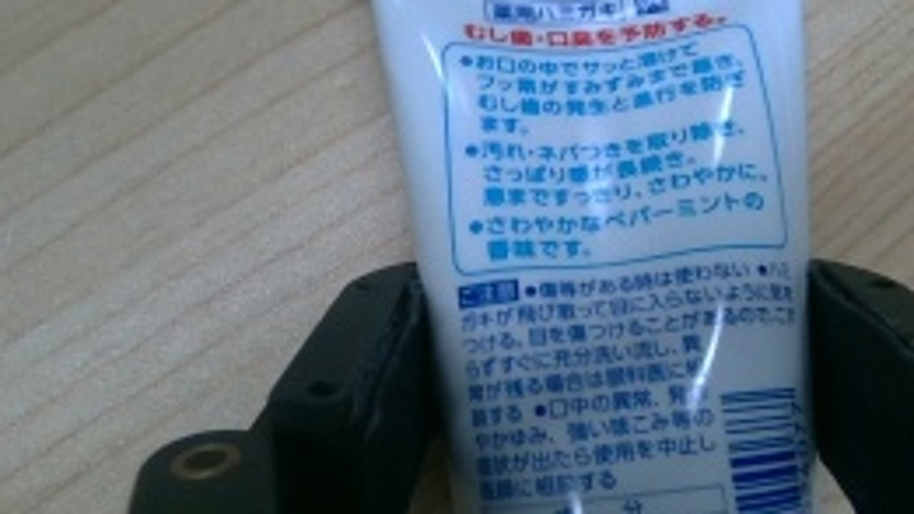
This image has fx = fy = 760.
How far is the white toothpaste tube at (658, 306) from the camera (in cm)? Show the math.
Physical size ≈ 4.2 cm
Opposite edges: (432, 313), (806, 302)
Size in the image = √((806 - 432)² + (313 - 302)²) = 374 px
Distance from the camera = focal length · physical size / size in the image = 760 · 4.2 / 374 = 8.5 cm
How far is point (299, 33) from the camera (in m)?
0.11
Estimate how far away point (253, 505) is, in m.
0.06
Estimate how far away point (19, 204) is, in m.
0.11
